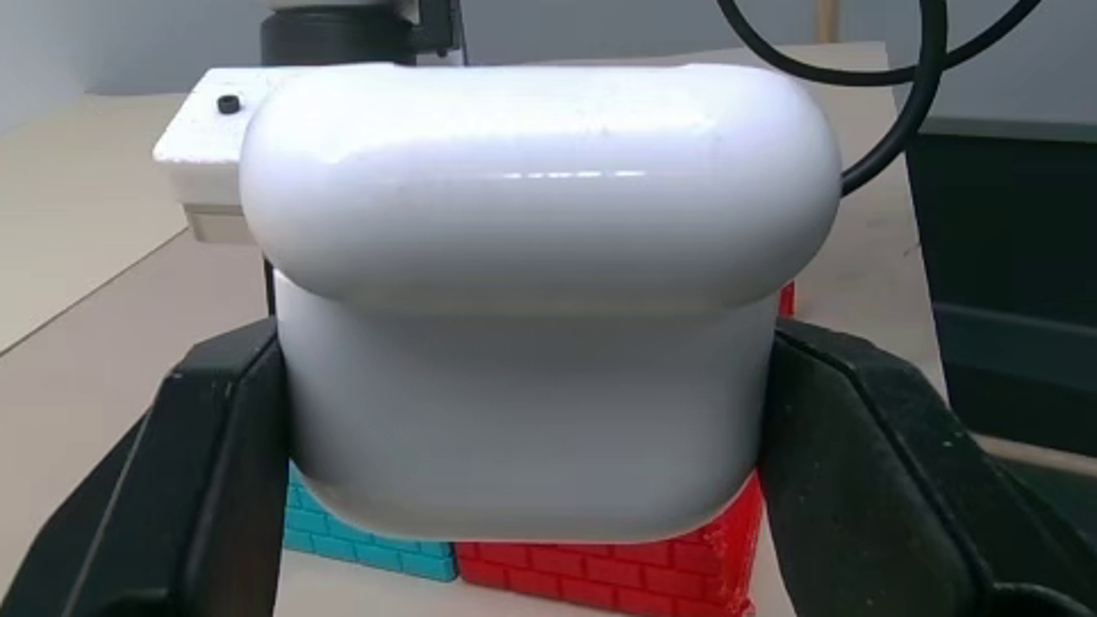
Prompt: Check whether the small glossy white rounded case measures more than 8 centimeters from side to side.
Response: no

